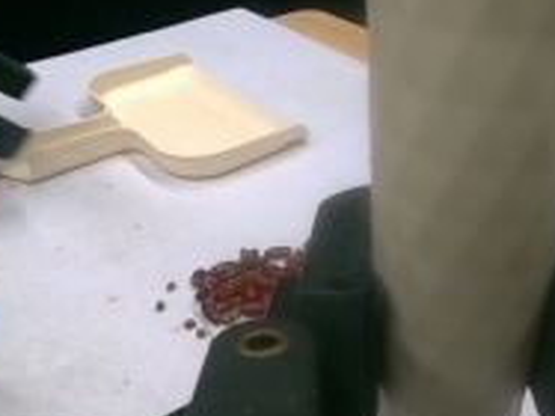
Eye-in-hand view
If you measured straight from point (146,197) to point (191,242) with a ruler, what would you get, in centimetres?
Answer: 5.8 cm
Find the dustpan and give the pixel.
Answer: (170,111)
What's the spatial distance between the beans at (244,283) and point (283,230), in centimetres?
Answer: 5.4 cm
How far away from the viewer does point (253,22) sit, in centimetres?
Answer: 68.7 cm
